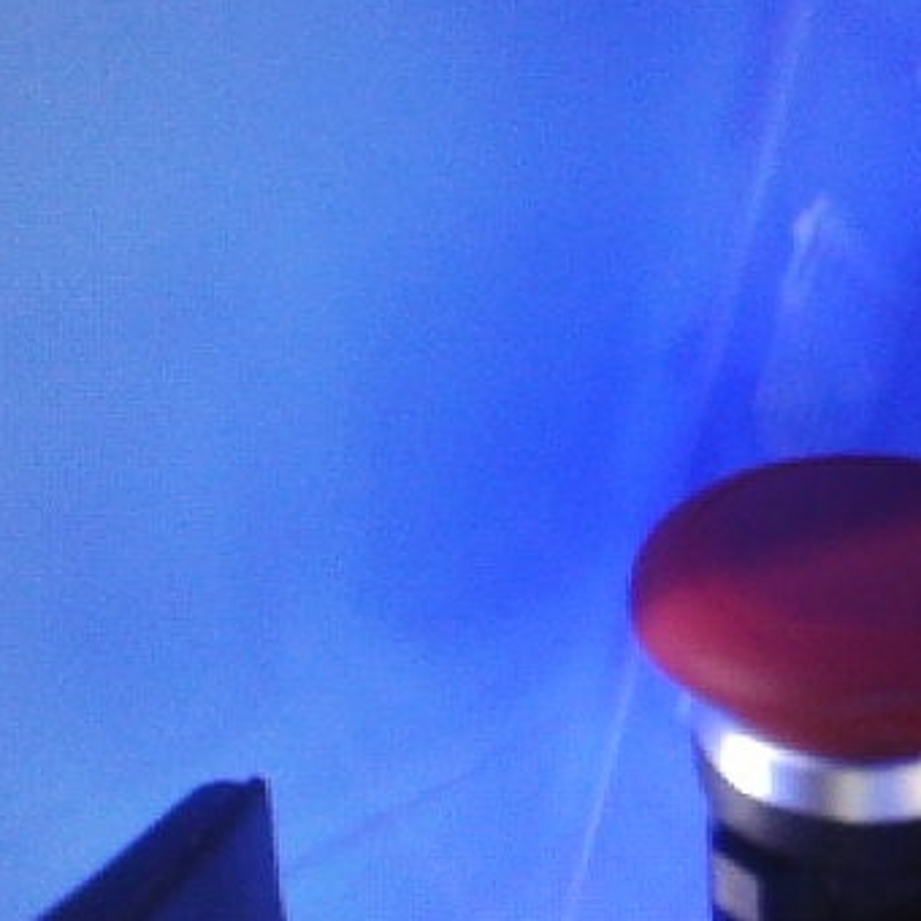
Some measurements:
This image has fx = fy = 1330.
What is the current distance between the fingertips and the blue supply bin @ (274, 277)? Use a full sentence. The gap from the gripper tips to the blue supply bin @ (274, 277) is around 59 mm.
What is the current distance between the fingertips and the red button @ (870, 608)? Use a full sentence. The gap from the gripper tips to the red button @ (870, 608) is around 31 mm.
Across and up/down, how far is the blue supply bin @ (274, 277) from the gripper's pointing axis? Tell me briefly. Go 30 mm to the left and 50 mm up.
